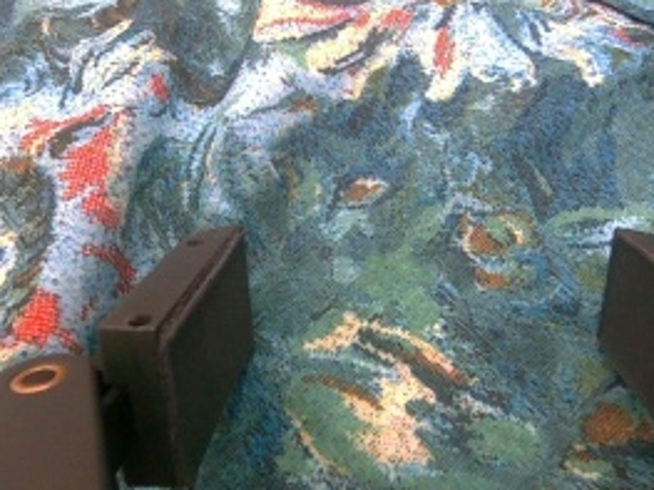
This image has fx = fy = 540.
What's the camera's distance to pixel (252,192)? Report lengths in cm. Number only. 12.4
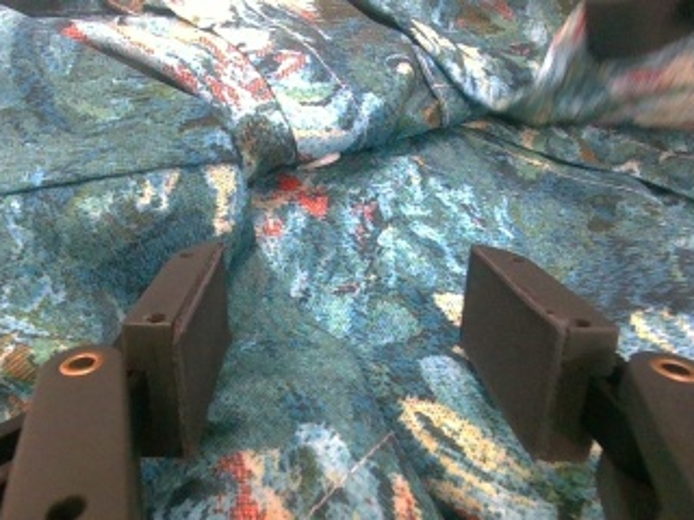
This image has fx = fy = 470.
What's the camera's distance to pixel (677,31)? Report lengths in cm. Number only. 12.5
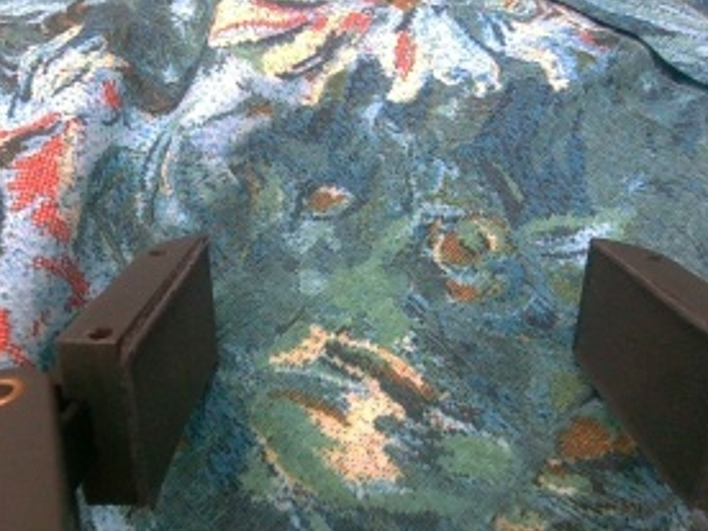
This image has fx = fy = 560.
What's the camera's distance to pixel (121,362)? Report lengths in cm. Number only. 6.4
